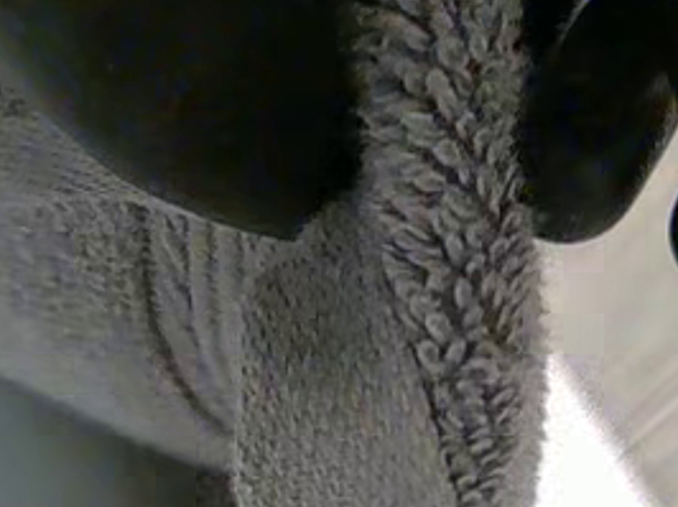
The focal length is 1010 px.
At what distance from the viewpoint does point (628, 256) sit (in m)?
0.676

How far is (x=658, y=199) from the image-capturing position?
666 millimetres

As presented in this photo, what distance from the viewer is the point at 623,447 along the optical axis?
64.2cm

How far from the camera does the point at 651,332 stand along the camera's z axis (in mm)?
649

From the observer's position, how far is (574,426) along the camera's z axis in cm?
63.0

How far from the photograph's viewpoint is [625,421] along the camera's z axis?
25.41 inches

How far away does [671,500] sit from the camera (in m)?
0.610

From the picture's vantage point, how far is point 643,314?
65.6 cm
